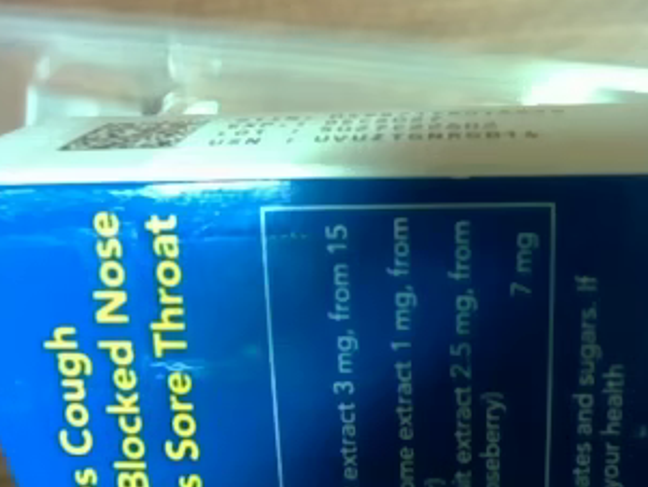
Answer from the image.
[request] How far from the camera would you say the spot at pixel (69, 229) is? Round it.
[reply] 2 inches
[request] I want to know how far the spot at pixel (515, 16) is from the spot at pixel (69, 229). Round it.
[reply] 9 inches
[request] Who is nearer to the camera, the spot at pixel (524, 317) or the spot at pixel (515, 16)?
[reply] The spot at pixel (524, 317)
[request] Check which of the spot at pixel (179, 29) and the spot at pixel (244, 274) is farther from the camera.
[reply] The spot at pixel (179, 29)
